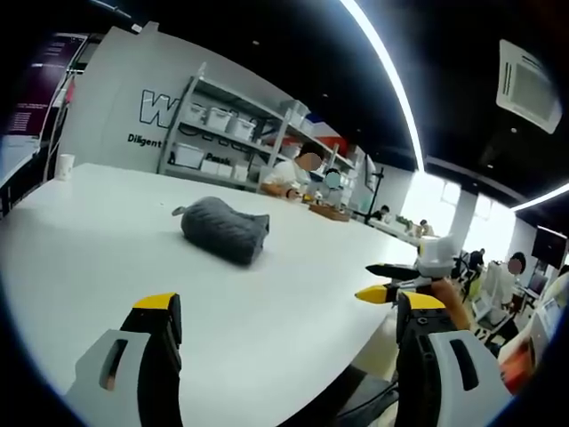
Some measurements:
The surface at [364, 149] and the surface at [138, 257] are 6.15 metres apart.
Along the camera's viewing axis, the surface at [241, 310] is 0.23 metres out.
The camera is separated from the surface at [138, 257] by 0.23 metres.
